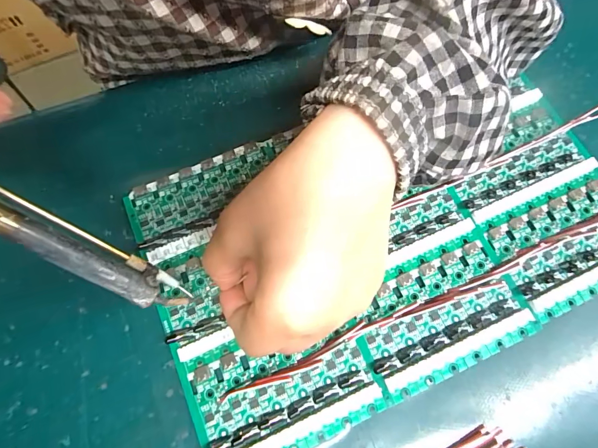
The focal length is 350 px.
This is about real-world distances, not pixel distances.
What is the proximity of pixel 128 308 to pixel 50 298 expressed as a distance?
5.0 cm

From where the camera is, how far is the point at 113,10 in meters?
0.195

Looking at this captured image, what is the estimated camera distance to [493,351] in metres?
0.198

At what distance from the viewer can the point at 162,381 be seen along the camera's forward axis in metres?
0.203

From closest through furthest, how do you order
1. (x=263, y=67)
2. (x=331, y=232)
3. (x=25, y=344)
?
(x=331, y=232) < (x=25, y=344) < (x=263, y=67)

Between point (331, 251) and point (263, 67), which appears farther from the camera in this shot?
point (263, 67)

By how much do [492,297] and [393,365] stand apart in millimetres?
74

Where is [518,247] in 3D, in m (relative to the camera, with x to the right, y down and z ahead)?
(0.142, 0.016, 0.219)

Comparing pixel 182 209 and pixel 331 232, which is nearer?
pixel 331 232

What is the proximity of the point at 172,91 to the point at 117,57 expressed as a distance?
0.040 meters

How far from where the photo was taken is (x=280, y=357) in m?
0.202

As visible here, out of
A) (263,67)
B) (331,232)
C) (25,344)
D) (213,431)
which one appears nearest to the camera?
(331,232)

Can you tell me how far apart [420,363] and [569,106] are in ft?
0.735

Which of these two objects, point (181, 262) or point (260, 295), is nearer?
point (260, 295)

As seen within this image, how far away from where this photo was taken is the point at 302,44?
0.272 metres

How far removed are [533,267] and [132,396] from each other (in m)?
0.255

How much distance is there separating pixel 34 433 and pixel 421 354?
22.2 centimetres

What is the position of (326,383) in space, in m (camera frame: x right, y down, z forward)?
(0.016, 0.092, 0.197)

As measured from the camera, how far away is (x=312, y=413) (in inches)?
7.43

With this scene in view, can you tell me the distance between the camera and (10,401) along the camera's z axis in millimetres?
201

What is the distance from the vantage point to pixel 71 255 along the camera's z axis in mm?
156

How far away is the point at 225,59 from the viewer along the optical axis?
25.4 centimetres

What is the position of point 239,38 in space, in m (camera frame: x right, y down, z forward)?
(-0.039, -0.123, 0.234)
